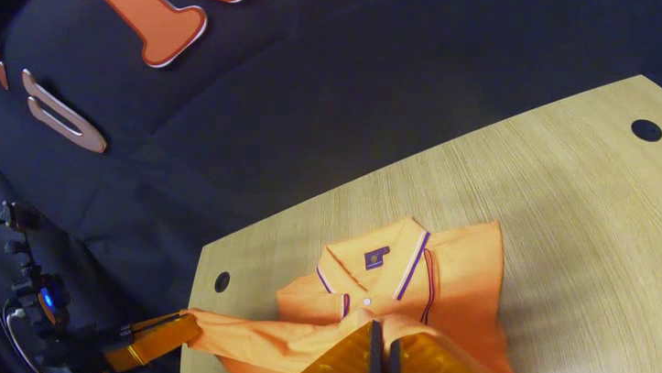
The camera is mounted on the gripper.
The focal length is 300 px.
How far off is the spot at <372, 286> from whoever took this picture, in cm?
35.3

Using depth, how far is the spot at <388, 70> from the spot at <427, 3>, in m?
0.114

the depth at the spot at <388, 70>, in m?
0.348

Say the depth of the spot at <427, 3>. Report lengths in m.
0.262

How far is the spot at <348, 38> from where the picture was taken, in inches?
12.2

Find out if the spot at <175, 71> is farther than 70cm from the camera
no

